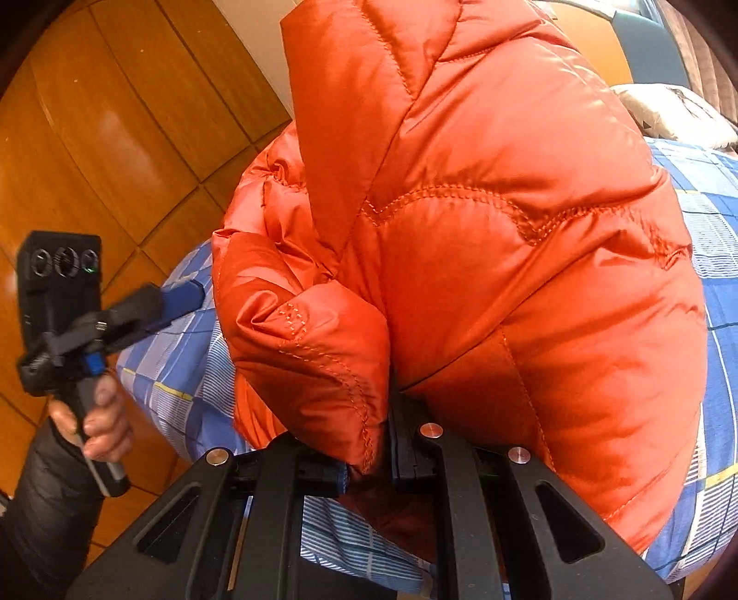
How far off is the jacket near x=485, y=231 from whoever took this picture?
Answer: 6.9cm
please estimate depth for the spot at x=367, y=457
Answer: 7.4cm
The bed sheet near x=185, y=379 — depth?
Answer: 34.2cm
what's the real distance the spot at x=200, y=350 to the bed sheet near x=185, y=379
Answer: 5.0cm
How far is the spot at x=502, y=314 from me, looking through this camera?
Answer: 6.9cm
